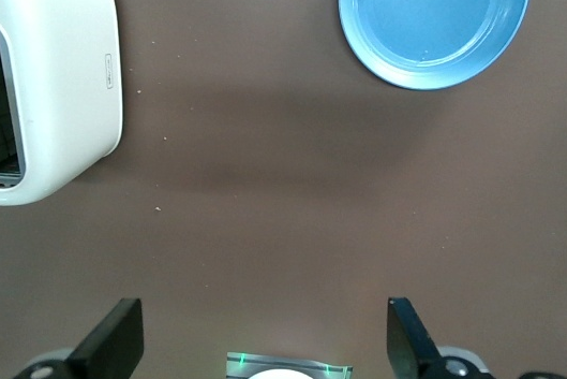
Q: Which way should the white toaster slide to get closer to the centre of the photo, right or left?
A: right
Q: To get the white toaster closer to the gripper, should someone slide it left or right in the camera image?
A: right
